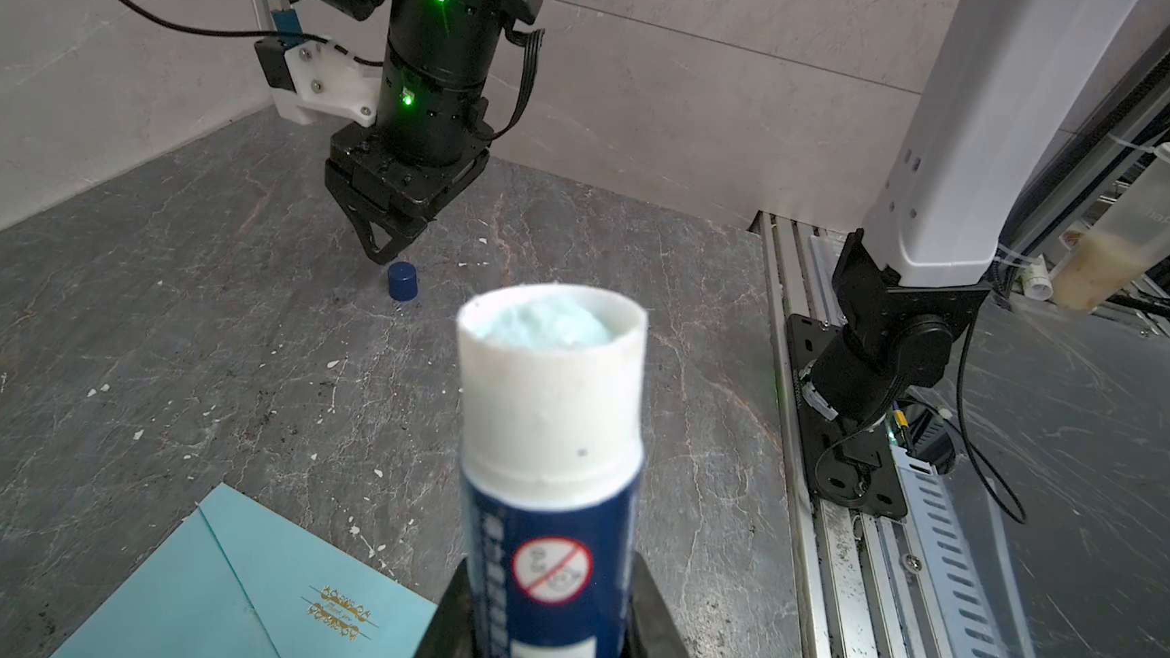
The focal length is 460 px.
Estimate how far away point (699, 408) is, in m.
0.39
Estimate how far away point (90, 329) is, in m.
0.35
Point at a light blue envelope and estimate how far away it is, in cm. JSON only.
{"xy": [251, 644], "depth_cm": 23.5}
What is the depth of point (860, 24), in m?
0.49
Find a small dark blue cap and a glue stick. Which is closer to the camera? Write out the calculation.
Small dark blue cap: pixel (400, 282), depth ≈ 41.0 cm
Glue stick: pixel (560, 440), depth ≈ 5.1 cm
Compare the depths: 5.1 < 41.0
Answer: glue stick
